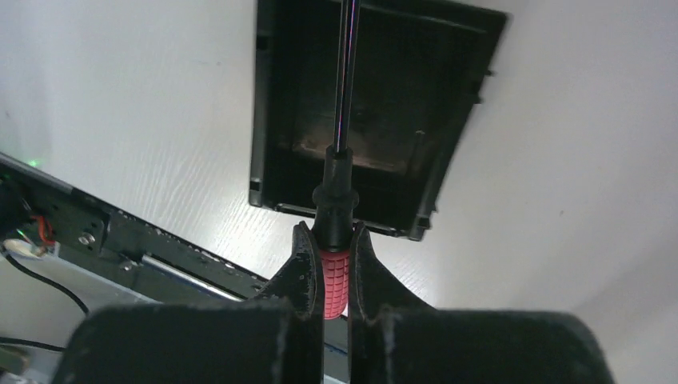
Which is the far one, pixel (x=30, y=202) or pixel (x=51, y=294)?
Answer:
pixel (x=51, y=294)
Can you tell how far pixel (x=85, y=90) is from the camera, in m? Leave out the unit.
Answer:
0.286
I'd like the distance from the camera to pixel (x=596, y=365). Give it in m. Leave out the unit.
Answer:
0.032
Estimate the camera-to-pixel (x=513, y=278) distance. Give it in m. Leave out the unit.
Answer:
0.351
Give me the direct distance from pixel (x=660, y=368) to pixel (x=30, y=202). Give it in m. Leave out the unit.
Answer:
0.730
